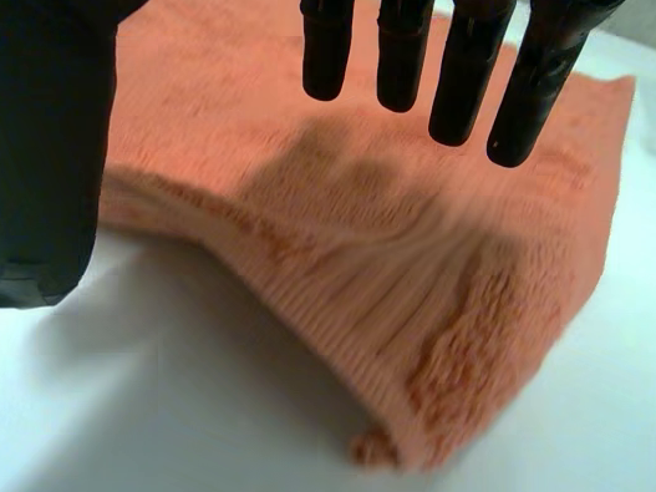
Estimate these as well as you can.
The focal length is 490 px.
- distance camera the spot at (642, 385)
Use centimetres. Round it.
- About 15 cm from the camera.
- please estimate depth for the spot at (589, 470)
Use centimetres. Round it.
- Roughly 13 cm from the viewpoint.
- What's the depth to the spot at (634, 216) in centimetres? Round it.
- About 24 cm from the camera.
